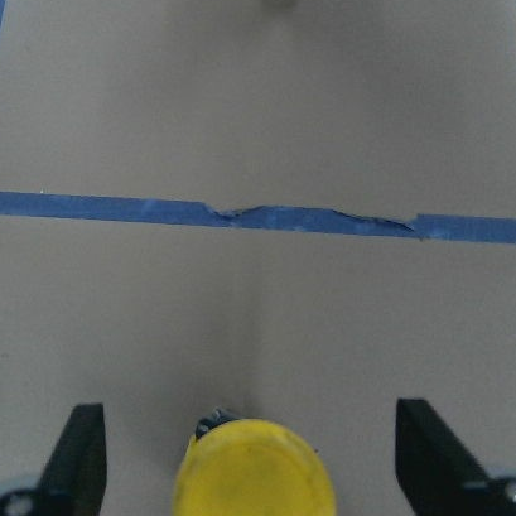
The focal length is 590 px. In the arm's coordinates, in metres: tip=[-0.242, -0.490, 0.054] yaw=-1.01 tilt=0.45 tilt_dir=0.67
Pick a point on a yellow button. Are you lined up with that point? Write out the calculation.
Yellow button: at (251, 487)
Spot straight below the gripper: (248, 426)
Gap right in the picture ≈ 0.000 m
Gap up in the picture ≈ -0.017 m
Picture right, in the arm's axes = (cos(yaw), sin(yaw)) = (cos(-1.01), sin(-1.01)) = (0.532, -0.847)
Picture up, in the arm's axes = (-sin(yaw), cos(yaw)) = (0.847, 0.532)
Move = gap right · picture right + gap up · picture up = 0.000 · (0.532, -0.847) + (-0.017) · (0.847, 0.532) = (-0.014, -0.009) m
Target = tip + move = (-0.242, -0.490) + (-0.014, -0.009) = (-0.256, -0.499) m
Distance to move = √((-0.014)² + (-0.009)²) = 0.017 m
Lined up (within 0.02 m)? 0.017 < 0.02, so yes
